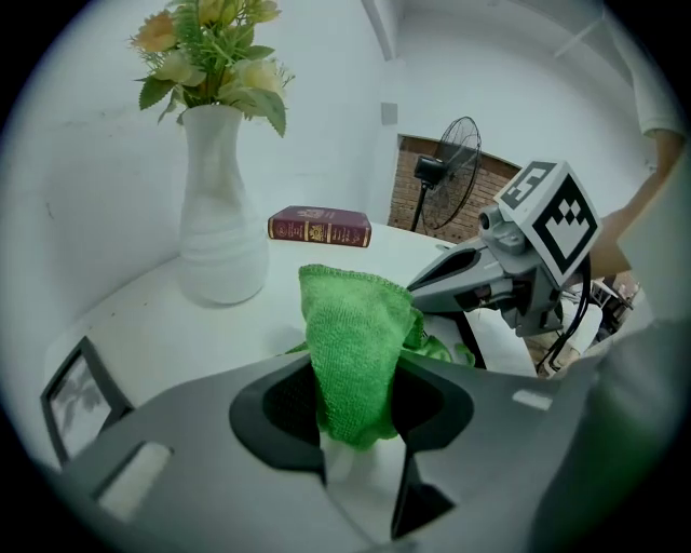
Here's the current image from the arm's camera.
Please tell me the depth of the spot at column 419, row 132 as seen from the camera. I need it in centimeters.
The depth of the spot at column 419, row 132 is 117.6 cm.
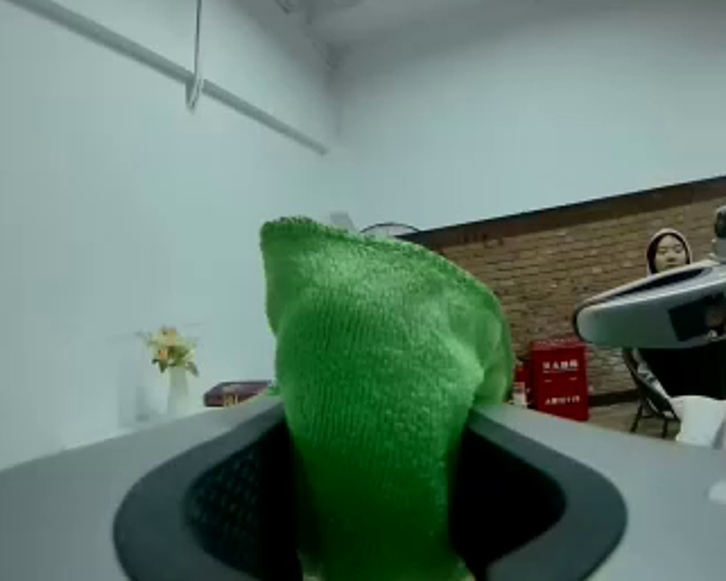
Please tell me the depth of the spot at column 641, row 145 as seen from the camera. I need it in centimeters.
The depth of the spot at column 641, row 145 is 169.3 cm.
